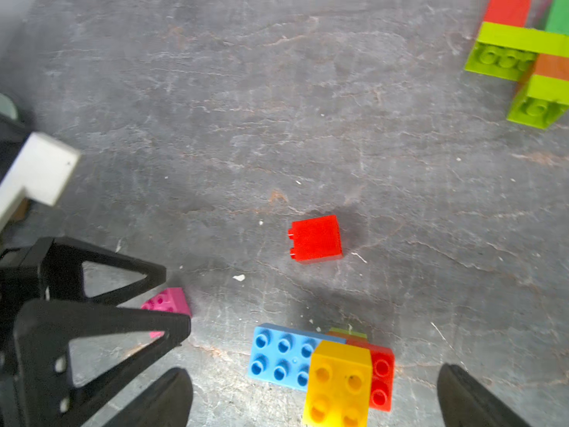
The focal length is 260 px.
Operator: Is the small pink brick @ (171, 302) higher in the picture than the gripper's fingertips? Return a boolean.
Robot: True
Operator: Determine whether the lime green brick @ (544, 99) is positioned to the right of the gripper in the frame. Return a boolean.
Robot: True
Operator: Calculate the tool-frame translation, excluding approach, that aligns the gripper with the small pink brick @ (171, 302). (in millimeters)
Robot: 133 left; 73 down
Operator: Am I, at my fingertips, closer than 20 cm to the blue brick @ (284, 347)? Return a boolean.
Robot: True
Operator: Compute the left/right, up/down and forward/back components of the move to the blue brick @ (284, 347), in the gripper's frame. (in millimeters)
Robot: 21 left; 57 down; 62 forward
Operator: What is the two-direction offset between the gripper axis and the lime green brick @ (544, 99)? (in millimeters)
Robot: 180 right; 83 up
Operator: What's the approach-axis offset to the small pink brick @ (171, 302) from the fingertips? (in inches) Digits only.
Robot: 4.8
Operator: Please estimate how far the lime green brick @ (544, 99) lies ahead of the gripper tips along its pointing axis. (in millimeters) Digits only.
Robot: 165
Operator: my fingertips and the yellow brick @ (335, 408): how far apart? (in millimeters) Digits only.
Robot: 46
